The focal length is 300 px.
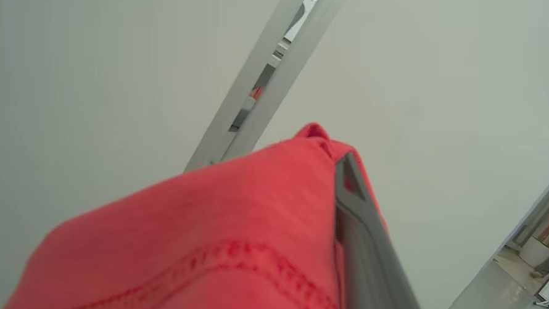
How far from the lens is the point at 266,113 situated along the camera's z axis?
55.2cm

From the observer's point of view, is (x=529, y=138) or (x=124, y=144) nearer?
(x=124, y=144)

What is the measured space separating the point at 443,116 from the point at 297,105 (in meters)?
0.363

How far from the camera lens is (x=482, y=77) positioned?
0.631 metres

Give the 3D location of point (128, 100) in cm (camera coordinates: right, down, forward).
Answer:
(-21.8, -8.2, 48.5)

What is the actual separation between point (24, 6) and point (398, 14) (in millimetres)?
557

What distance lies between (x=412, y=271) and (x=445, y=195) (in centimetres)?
27.1

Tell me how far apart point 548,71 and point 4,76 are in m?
1.116

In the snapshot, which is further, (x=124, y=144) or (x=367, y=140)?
(x=367, y=140)

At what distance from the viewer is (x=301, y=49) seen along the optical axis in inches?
20.00

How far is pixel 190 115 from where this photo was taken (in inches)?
20.45

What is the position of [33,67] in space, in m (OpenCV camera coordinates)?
(-0.320, -0.117, 0.434)

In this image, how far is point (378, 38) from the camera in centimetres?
52.7

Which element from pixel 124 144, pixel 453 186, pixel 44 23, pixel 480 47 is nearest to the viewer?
pixel 44 23

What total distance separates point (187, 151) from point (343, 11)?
36.1cm

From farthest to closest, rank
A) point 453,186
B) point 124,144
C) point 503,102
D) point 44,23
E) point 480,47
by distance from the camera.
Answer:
point 453,186
point 503,102
point 480,47
point 124,144
point 44,23

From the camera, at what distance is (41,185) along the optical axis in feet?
1.679

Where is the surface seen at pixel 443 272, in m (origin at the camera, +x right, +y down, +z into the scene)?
(0.564, 0.399, 0.964)

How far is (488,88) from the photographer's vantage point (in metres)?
0.651

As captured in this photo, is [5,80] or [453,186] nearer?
[5,80]

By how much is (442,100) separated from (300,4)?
39.4cm

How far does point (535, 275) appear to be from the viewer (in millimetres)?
3354

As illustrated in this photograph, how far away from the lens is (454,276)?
3.277 ft
